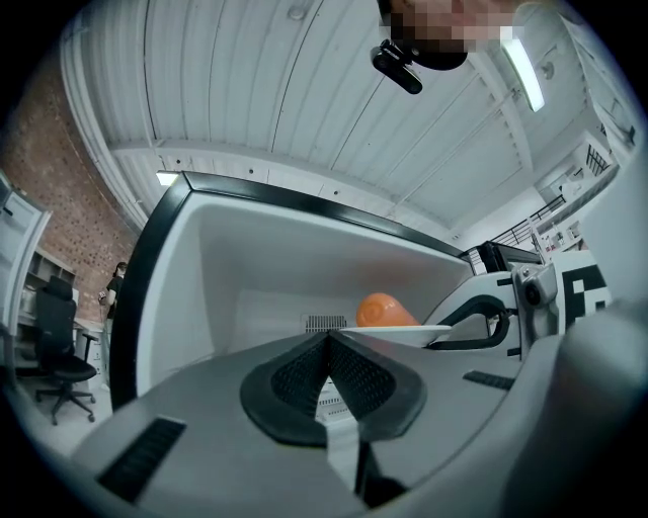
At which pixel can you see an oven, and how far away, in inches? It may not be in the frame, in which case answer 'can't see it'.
can't see it
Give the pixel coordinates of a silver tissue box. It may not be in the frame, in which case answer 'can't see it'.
can't see it
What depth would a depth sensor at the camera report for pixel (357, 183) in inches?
72.5
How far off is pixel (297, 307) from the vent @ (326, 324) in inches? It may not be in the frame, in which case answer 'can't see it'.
2.6
